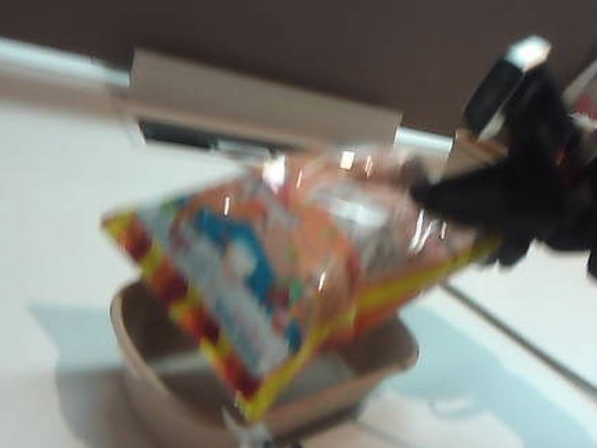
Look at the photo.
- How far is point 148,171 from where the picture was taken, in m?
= 0.575
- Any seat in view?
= no
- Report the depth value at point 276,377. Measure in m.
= 0.276
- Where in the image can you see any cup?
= cup not visible
